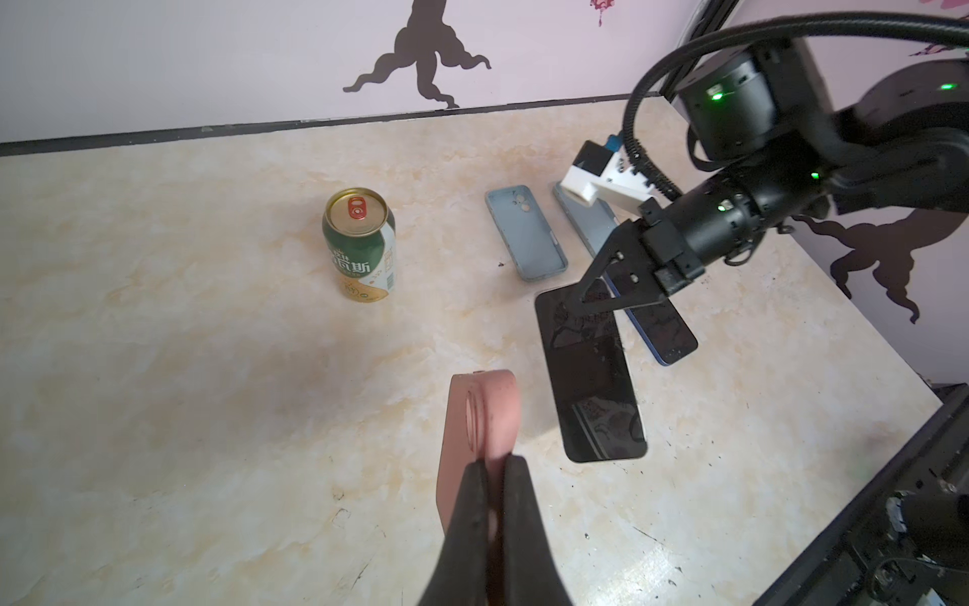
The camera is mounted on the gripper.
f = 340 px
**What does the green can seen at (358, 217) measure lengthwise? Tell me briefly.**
Somewhere around 11.4 centimetres.

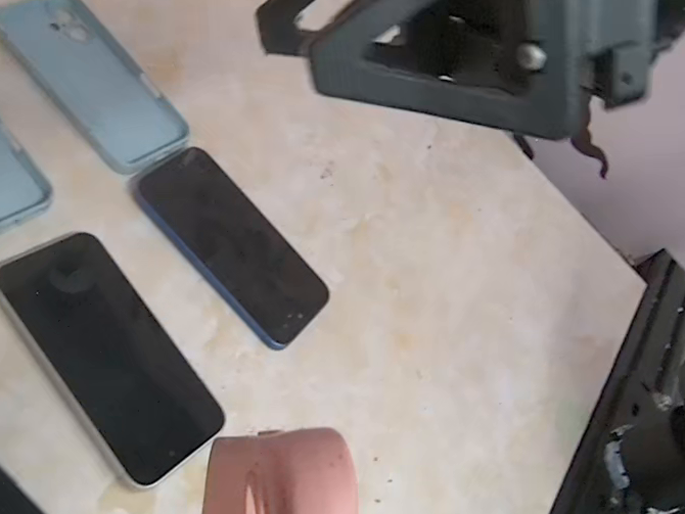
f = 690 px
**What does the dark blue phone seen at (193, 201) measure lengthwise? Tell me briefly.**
Somewhere around 14.7 centimetres.

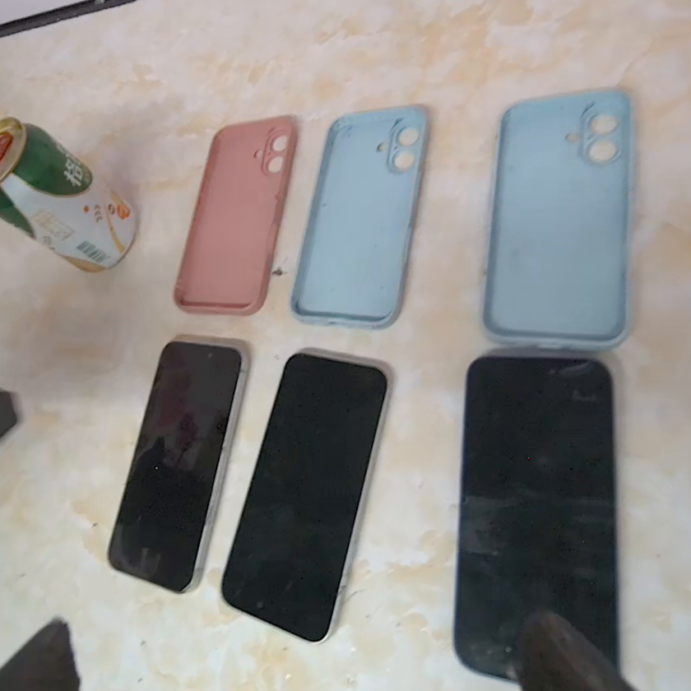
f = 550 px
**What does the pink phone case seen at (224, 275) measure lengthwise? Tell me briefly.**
Somewhere around 15.4 centimetres.

